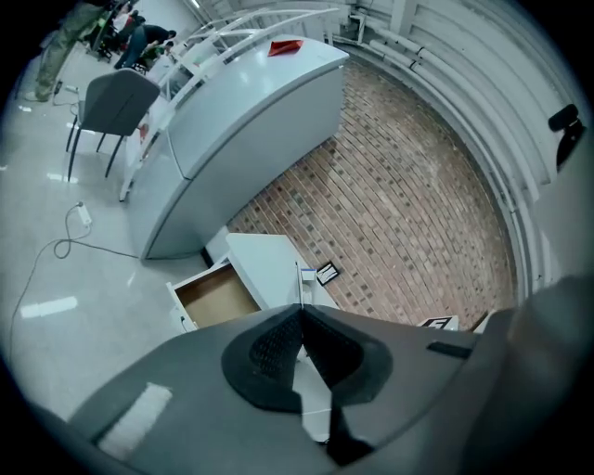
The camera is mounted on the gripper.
Operator: Which is closer to the camera if you compare the surface at column 302, row 172 and the surface at column 188, row 182? Answer in JSON.
Robot: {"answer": "surface at column 188, row 182"}
Operator: I wonder if the drawer at column 216, row 296 is further away from the camera than the surface at column 337, row 202. Answer in JSON.
Robot: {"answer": false}
Operator: I want to know how far the surface at column 339, row 225 is from the camera. I need it in cm. Answer in JSON.
Robot: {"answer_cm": 93.3}
Operator: Compute the depth difference, the surface at column 326, row 128 minus the surface at column 234, row 131. I need it in cm. Answer in JSON.
Robot: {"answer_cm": 30.6}
